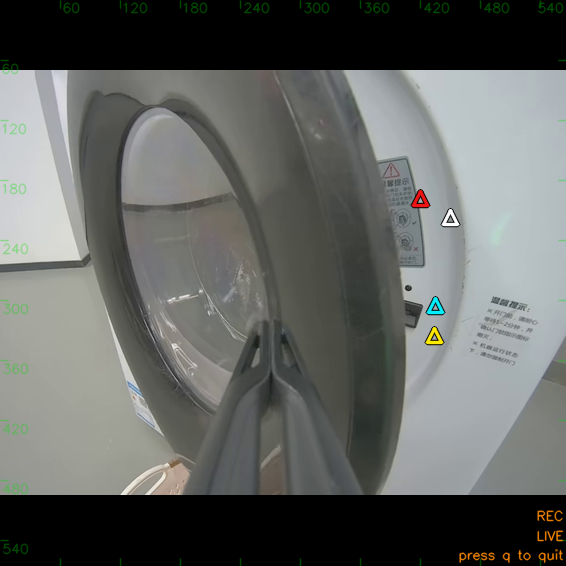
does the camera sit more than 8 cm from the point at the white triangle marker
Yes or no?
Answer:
yes
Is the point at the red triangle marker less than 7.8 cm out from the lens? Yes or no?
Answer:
no
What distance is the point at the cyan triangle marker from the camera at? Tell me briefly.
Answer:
Its depth is about 20.6 cm.
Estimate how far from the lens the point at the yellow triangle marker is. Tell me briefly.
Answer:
I'd estimate 21.0 cm.
